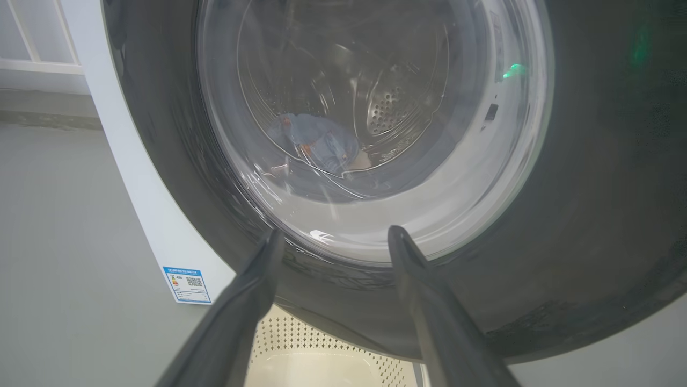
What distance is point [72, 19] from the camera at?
22.4 cm

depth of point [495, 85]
31.3 cm

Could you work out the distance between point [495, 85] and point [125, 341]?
68.0 cm

